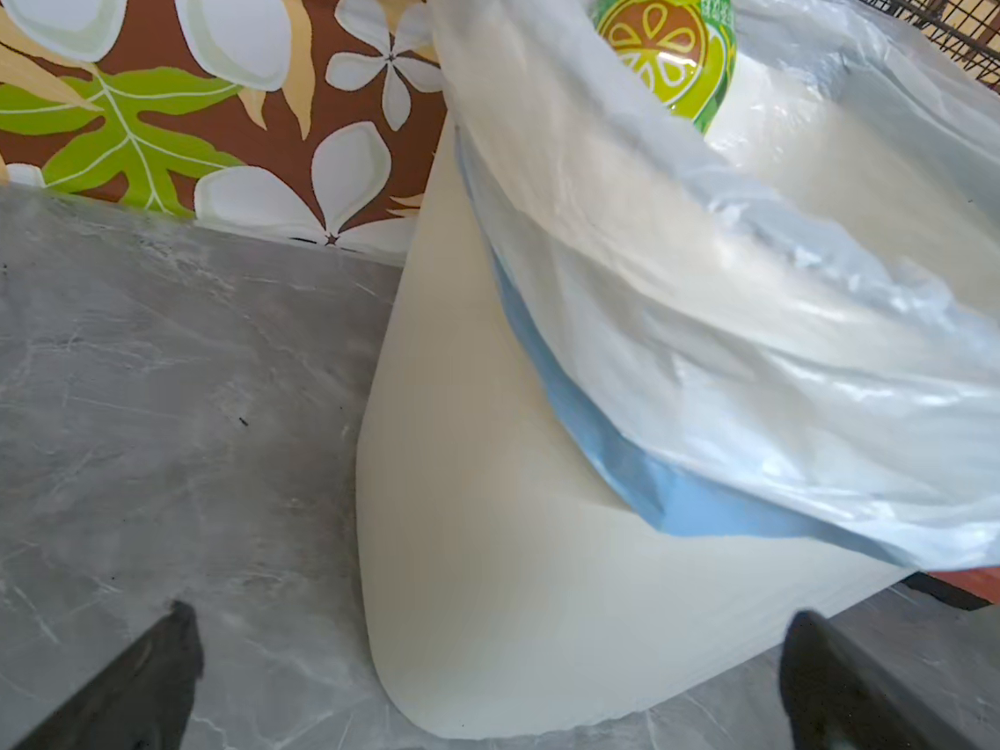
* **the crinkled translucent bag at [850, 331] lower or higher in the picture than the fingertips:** Higher.
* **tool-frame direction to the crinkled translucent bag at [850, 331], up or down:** Up.
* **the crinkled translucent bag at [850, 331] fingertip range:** 73 mm.
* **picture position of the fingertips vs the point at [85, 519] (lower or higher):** Lower.
